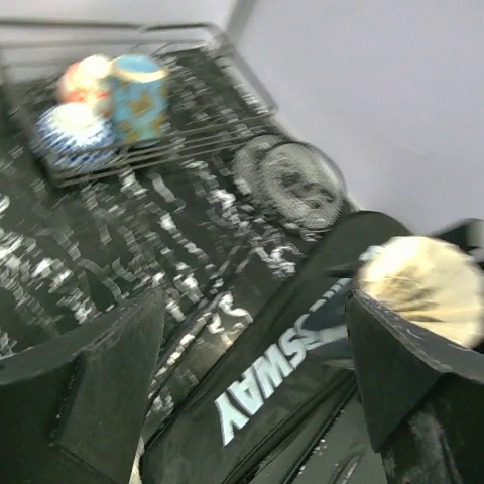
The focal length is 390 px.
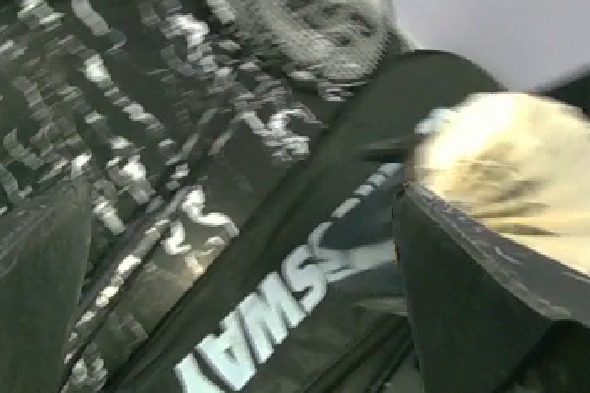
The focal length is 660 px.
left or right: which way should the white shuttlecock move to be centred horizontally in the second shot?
left
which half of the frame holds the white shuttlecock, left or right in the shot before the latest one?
right
